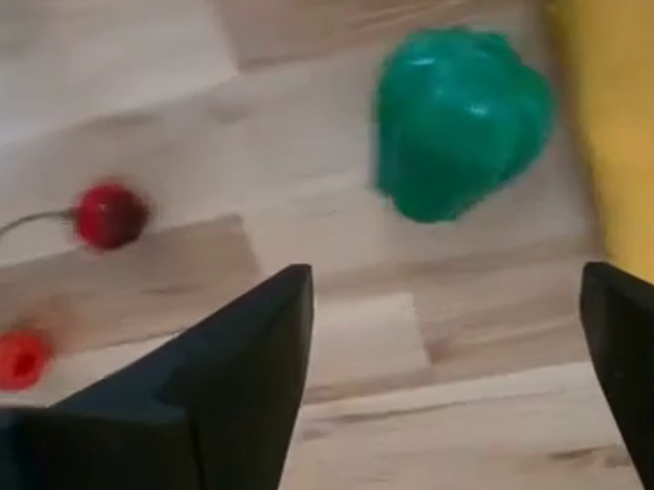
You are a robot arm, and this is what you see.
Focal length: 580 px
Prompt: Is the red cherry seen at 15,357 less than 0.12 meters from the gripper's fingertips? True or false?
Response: false

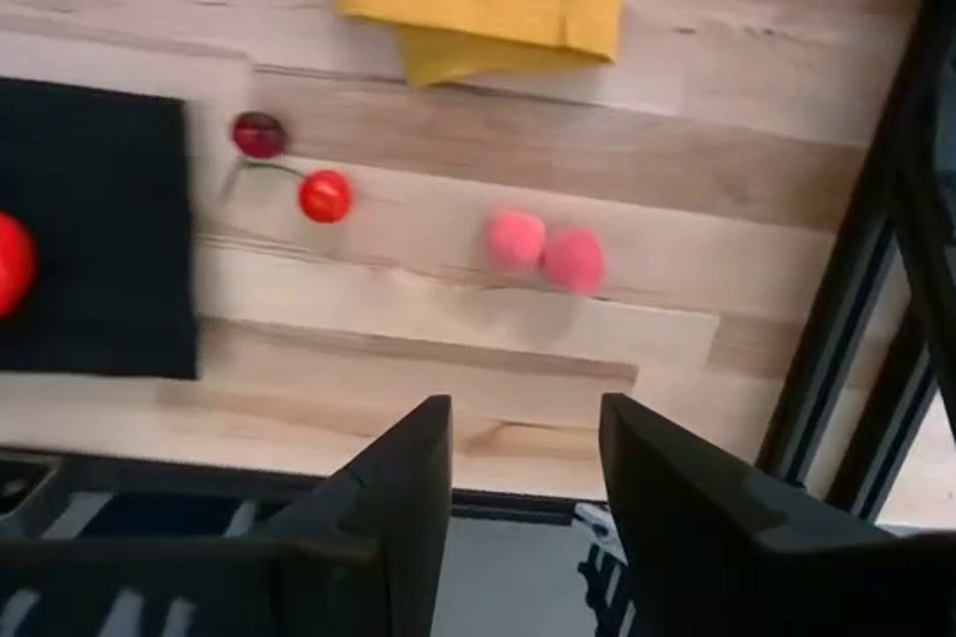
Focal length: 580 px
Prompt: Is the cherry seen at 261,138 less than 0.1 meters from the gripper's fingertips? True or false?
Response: false

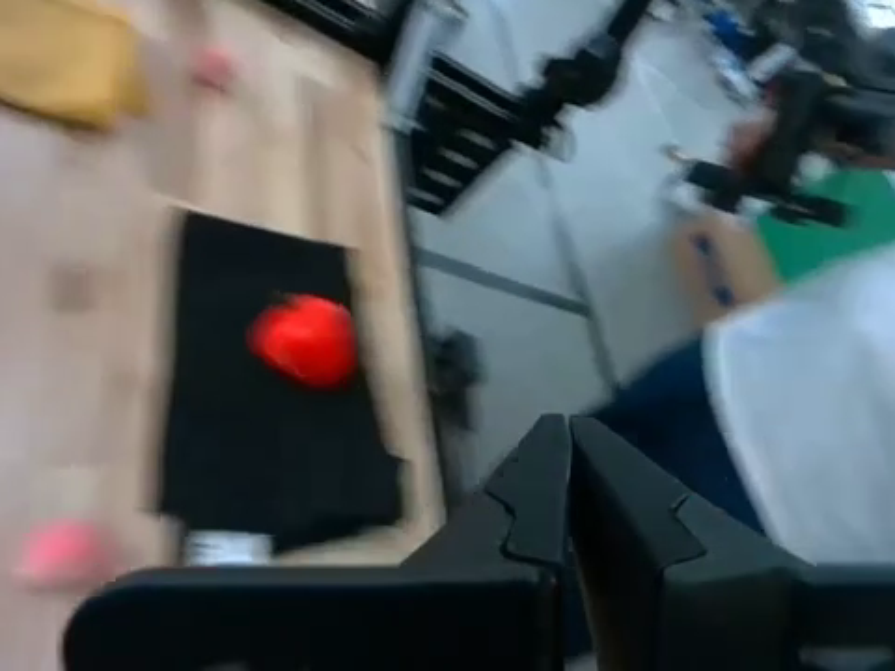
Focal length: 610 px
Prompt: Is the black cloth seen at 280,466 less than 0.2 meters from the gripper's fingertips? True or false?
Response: false

